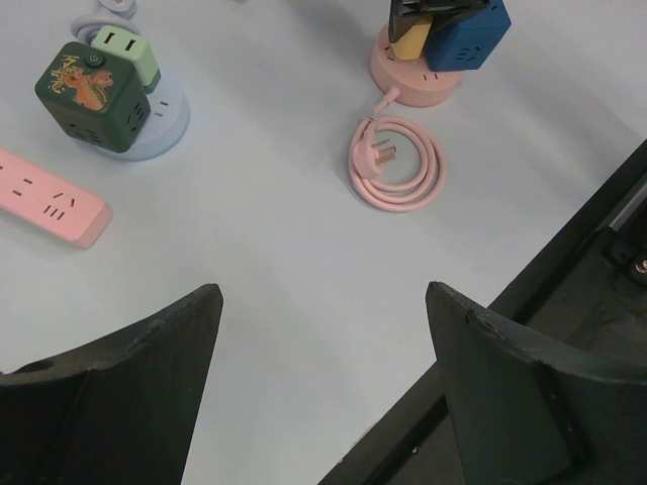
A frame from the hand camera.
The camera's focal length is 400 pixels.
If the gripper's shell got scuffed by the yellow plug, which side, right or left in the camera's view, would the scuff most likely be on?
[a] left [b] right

b

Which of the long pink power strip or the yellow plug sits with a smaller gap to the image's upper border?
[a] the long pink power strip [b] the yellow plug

b

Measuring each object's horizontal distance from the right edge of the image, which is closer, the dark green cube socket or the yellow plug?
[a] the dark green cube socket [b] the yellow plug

b

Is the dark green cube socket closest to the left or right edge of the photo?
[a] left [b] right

a

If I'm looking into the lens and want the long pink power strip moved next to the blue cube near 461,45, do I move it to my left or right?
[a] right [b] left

b

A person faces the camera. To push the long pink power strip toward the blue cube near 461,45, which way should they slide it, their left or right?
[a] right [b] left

b

